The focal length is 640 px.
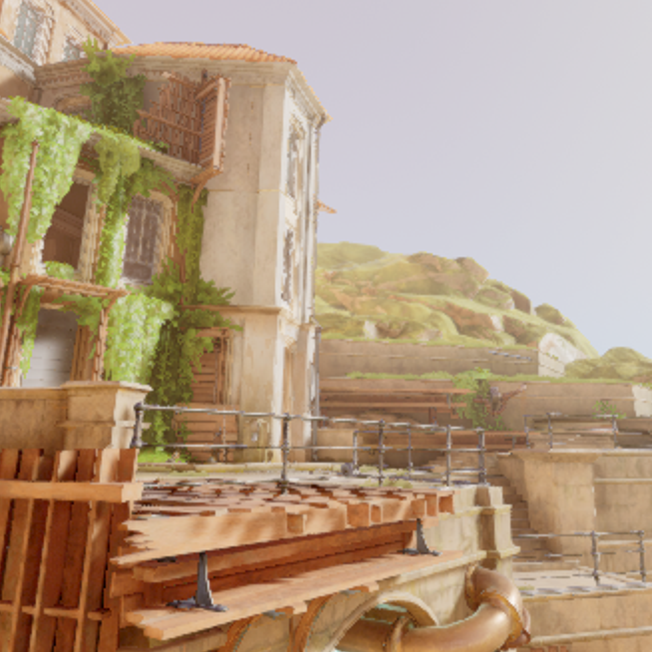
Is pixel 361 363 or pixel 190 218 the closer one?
pixel 190 218

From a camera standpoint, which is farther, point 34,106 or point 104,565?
point 34,106

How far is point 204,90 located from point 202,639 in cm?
1804

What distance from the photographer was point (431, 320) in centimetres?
3359

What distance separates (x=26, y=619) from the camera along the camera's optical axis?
573cm

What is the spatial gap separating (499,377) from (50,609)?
2076 centimetres

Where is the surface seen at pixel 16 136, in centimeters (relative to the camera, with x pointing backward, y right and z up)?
(-1650, -797, 497)

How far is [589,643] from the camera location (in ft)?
39.6

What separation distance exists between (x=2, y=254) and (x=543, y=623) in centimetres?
1442

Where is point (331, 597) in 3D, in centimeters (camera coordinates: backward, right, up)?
(-699, 8, -279)

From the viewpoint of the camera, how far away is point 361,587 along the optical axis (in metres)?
6.71

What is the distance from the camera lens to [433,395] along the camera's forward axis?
23981mm

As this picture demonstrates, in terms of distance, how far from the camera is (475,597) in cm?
1031

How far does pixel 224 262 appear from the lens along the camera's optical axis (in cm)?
2003

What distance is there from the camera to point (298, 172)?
74.9ft

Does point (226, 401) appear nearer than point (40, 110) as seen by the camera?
No

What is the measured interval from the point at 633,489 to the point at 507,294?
2343 centimetres

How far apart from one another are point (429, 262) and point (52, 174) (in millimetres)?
26091

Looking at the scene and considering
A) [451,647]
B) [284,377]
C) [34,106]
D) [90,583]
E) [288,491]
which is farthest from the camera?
[284,377]

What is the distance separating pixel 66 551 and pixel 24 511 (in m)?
0.58

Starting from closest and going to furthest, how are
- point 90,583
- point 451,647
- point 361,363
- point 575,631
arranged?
point 90,583, point 451,647, point 575,631, point 361,363

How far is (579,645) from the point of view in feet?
39.4

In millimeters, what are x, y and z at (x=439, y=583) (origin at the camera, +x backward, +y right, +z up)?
(-9721, 1695, -3717)
